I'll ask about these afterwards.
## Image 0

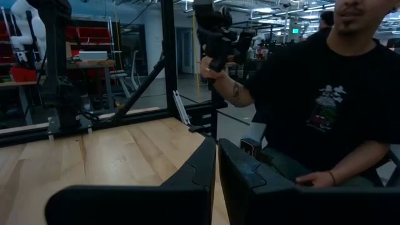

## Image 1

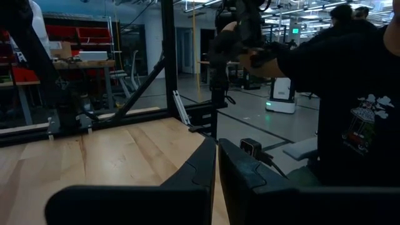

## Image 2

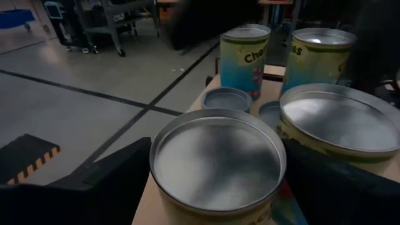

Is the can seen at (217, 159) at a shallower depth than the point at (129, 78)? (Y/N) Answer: Y
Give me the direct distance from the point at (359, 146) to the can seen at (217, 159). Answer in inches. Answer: 2.8 inches
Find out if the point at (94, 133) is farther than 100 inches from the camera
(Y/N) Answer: N
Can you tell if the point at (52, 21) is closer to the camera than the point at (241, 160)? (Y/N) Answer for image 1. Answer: N
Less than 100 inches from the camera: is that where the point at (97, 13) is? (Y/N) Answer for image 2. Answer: N
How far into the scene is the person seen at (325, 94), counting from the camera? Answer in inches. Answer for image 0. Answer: 22.1 inches
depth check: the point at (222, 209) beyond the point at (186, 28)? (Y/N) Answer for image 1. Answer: N
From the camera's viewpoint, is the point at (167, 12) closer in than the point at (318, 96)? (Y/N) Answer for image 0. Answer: N
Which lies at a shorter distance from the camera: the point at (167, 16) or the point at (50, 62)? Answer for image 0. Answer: the point at (50, 62)
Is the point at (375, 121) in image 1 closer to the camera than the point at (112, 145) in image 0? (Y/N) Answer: Y
